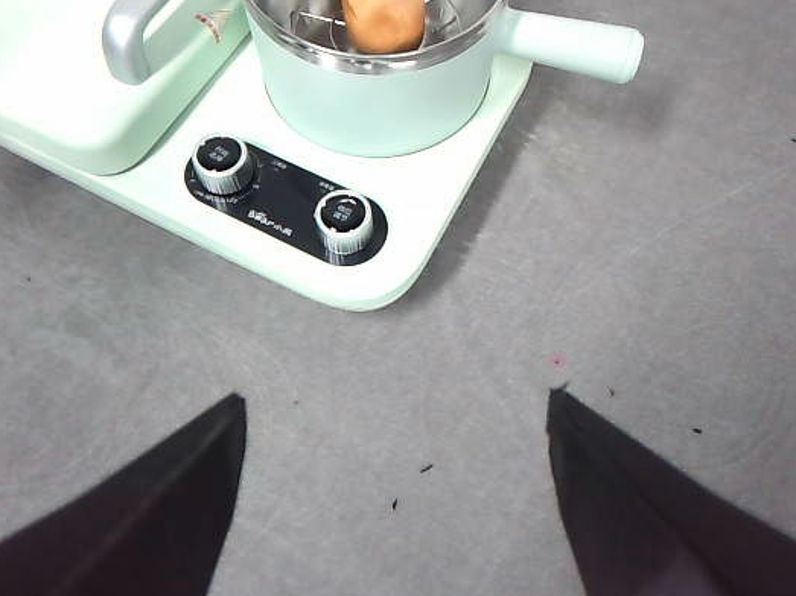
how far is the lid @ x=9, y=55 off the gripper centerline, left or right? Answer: left: 237 mm
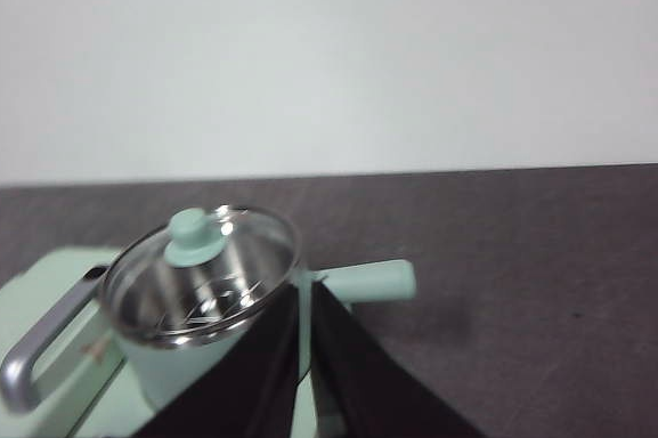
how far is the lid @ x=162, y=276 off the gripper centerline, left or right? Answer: left: 120 mm
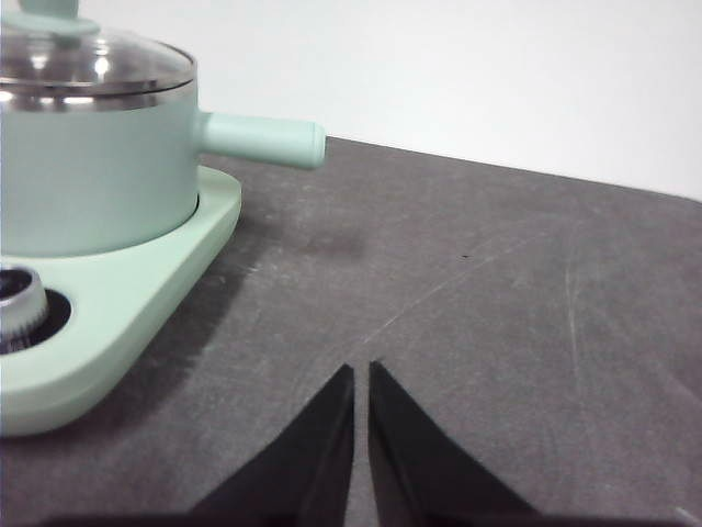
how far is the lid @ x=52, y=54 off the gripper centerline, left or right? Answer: left: 155 mm
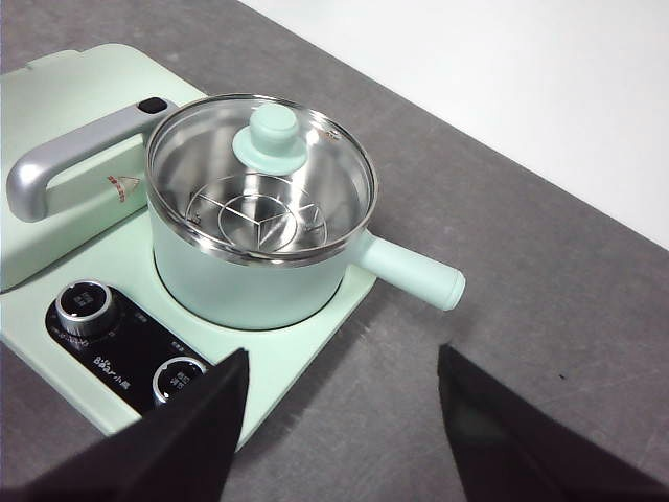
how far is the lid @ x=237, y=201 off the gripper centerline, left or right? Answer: left: 84 mm
